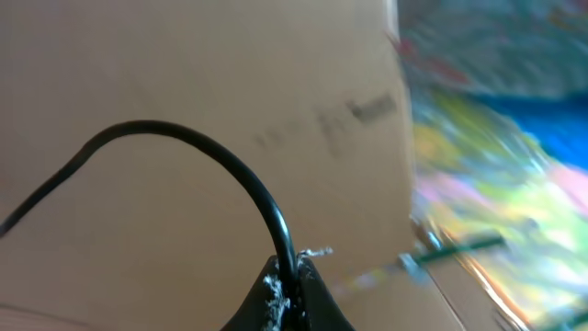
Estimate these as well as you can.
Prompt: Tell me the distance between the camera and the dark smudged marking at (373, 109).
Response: 48.6 centimeters

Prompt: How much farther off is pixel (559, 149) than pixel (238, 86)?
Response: 63.0 centimeters

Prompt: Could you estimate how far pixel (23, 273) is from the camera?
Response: 46.9 centimeters

